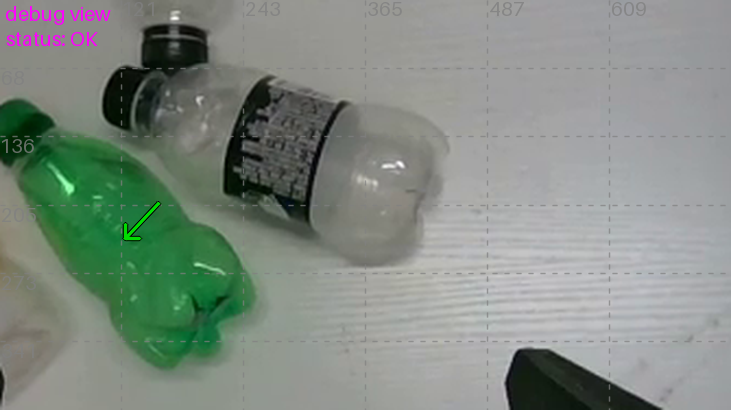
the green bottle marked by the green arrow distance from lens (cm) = 35.7
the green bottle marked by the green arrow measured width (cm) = 5.6
